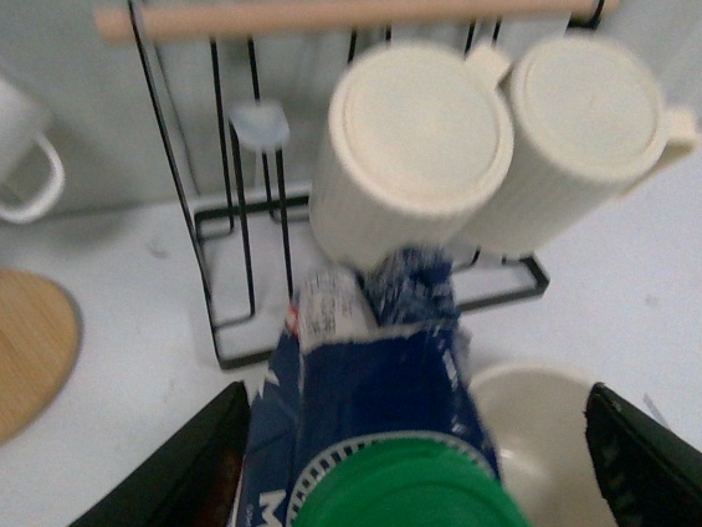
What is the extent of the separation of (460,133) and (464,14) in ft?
0.261

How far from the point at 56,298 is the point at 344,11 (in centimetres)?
23.4

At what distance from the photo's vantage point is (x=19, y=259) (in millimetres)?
335

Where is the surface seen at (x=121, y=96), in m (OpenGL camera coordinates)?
(-0.129, 0.094, -0.283)

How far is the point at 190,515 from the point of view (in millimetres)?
73

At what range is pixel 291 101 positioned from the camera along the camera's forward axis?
30.8 cm

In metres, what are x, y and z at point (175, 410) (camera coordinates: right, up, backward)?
(-0.097, -0.082, -0.274)

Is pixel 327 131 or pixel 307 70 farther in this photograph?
pixel 307 70

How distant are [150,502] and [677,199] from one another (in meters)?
0.491

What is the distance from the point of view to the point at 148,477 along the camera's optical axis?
7.0 cm

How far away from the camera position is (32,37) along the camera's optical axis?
243 mm

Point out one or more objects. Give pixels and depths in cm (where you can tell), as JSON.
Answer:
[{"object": "carton", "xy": [360, 398]}, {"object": "cup", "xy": [539, 454]}, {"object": "green cap", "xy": [401, 512], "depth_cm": 5.4}, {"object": "small white mug", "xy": [1, 146], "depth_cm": 21.3}, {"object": "round wooden coaster", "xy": [9, 354], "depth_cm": 27.5}]

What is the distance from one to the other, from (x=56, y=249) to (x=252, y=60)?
0.194 meters

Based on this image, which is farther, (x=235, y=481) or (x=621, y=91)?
(x=621, y=91)

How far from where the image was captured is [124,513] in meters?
0.064

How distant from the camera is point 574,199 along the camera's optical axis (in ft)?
0.718

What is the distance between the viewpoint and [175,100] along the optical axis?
29.9cm

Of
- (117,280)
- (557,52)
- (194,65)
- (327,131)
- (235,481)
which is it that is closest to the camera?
(235,481)
